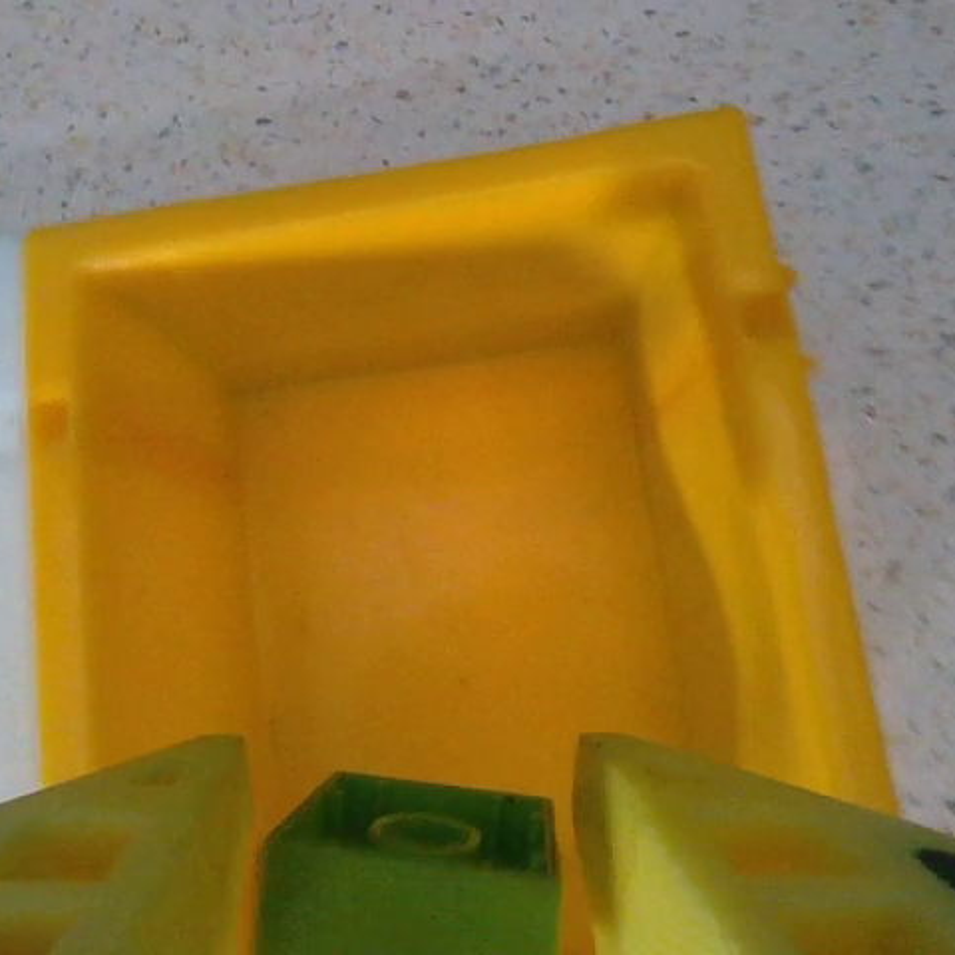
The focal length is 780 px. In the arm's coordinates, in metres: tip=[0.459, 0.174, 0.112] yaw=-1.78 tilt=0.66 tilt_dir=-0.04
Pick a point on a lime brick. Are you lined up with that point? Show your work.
Lime brick: pixel (406, 866)
Where the gripper would land if lowered straight down: (460, 706)
Error right in the image ≈ 0.000 m
Error up in the image ≈ -0.009 m
Image right, in the arm's axes = (cos(yaw), sin(yaw)) = (cos(-1.78), sin(-1.78)) = (-0.208, -0.978)
Image up, in the arm's axes = (-sin(yaw), cos(yaw)) = (0.978, -0.208)
Move = error right × image right + error up × image up = 0.000 × (-0.208, -0.978) + (-0.009) × (0.978, -0.208) = (-0.009, 0.002) m
New position = tip + move = (0.459, 0.174) + (-0.009, 0.002) = (0.450, 0.176) m
Length of the move = √((-0.009)² + 0.002²) = 0.009 m
Lined up (within 0.02 m)? 0.009 < 0.02, so yes
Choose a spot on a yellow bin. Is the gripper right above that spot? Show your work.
Yellow bin: pixel (58, 498)
Where the gripper would land if lowered straight down: (460, 706)
Error right in the image ≈ -0.058 m
Error up in the image ≈ 0.038 m
Image right, in the arm's axes = (cos(yaw), sin(yaw)) = (cos(-1.78), sin(-1.78)) = (-0.208, -0.978)
Image up, in the arm's axes = (-sin(yaw), cos(yaw)) = (0.978, -0.208)
Move = error right × image right + error up × image up = -0.058 × (-0.208, -0.978) + 0.038 × (0.978, -0.208) = (0.049, 0.049) m
New position = tip + move = (0.459, 0.174) + (0.049, 0.049) = (0.508, 0.223) m
Length of the move = √(0.049² + 0.049²) = 0.069 m
Lined up (within 0.02 m)? 0.069 ≥ 0.02, so no
